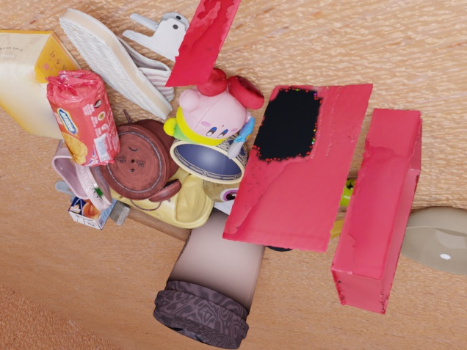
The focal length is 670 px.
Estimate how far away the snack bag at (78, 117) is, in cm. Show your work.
Opposite edges: (69, 70), (98, 165)
Real span ≈ 13.7 cm
Span in pixels = sqrt((98 - 69)^2 + (165 - 70)^2) = 99 px
Depth = focal length * real span / span in pixels = 670 * 13.7 / 99 = 92.7 cm
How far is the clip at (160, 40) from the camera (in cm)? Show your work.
Opposite edges: (129, 15), (184, 37)
Real span ≈ 7.0 cm
Span in pixels = sqrt((184 - 129)^2 + (37 - 15)^2) = 59 px
Depth = focal length * real span / span in pixels = 670 * 7.0 / 59 = 79.5 cm
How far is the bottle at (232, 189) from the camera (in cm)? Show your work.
Opposite edges: (207, 195), (285, 159)
Real span ≈ 12.9 cm
Span in pixels = sqrt((285 - 207)^2 + (195 - 159)^2) = 86 px
Depth = focal length * real span / span in pixels = 670 * 12.9 / 86 = 100.5 cm
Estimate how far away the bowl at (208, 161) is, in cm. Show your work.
Opposite edges: (171, 156), (247, 155)
Real span ≈ 11.0 cm
Span in pixels = sqrt((247 - 171)^2 + (156 - 155)^2) = 76 px
Depth = focal length * real span / span in pixels = 670 * 11.0 / 76 = 97.0 cm
